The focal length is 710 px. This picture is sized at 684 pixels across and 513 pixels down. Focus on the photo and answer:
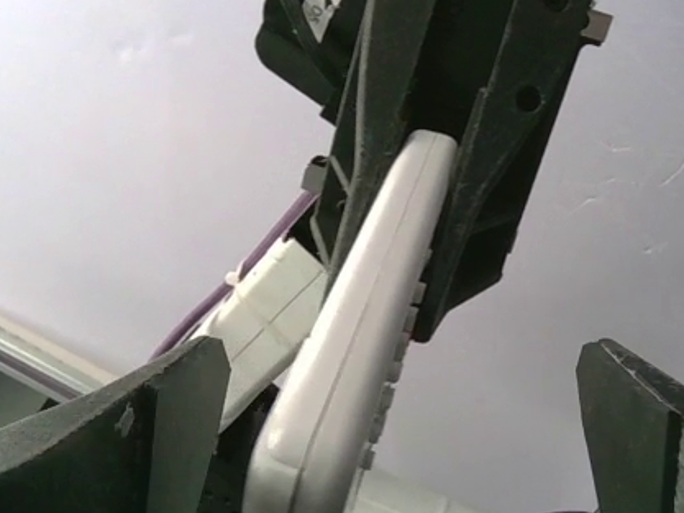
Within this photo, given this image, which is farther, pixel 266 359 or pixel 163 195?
pixel 163 195

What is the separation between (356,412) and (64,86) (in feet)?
2.630

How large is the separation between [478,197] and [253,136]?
0.624 meters

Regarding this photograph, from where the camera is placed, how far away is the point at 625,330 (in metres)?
0.744

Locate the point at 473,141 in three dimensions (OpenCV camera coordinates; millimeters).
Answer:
(38, -33, 200)

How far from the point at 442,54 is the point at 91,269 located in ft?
2.423

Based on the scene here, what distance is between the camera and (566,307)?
0.755 metres

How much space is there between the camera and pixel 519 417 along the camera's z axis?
2.637 ft

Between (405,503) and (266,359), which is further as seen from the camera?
(405,503)

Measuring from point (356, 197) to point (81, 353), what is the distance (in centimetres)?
80.9

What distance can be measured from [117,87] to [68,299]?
0.873 feet

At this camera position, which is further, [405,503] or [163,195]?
[163,195]

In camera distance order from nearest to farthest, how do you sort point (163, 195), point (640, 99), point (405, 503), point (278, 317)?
point (278, 317) → point (405, 503) → point (640, 99) → point (163, 195)

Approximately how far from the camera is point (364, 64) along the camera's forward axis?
21.0 centimetres

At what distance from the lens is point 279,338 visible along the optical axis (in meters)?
0.412

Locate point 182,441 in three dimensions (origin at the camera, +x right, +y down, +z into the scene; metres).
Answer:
(-0.027, 0.032, 0.126)

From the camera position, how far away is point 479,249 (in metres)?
0.218

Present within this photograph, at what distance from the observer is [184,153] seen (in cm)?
81.7

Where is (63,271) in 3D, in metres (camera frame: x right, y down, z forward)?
(-0.328, 0.018, 0.895)

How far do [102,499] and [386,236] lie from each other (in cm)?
8.4

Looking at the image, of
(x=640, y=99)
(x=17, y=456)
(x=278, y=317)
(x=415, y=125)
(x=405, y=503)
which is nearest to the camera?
(x=17, y=456)

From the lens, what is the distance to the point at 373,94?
0.675ft

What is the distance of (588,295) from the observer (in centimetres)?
74.6
